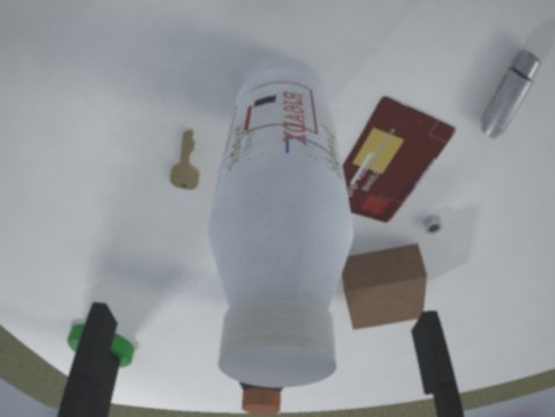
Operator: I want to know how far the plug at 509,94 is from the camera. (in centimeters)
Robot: 16.5 centimeters
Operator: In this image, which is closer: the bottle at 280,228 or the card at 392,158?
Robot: the bottle
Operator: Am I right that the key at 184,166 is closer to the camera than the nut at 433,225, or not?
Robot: yes
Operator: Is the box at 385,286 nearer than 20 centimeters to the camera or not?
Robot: no
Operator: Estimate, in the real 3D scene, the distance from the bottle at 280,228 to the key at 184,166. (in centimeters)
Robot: 14.1 centimeters
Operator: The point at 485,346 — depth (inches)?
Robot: 16.5 inches
